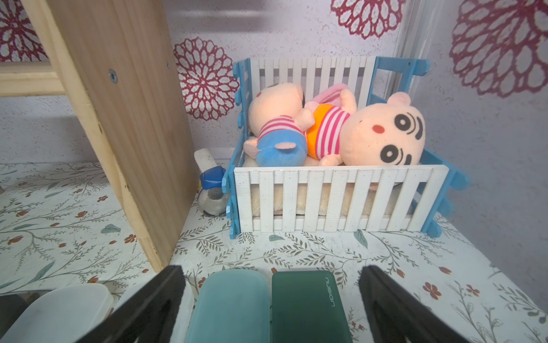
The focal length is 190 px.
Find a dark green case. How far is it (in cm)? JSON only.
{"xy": [309, 317], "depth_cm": 17.7}
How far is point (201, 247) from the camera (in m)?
0.270
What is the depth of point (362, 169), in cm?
24.3
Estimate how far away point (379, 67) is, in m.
0.409
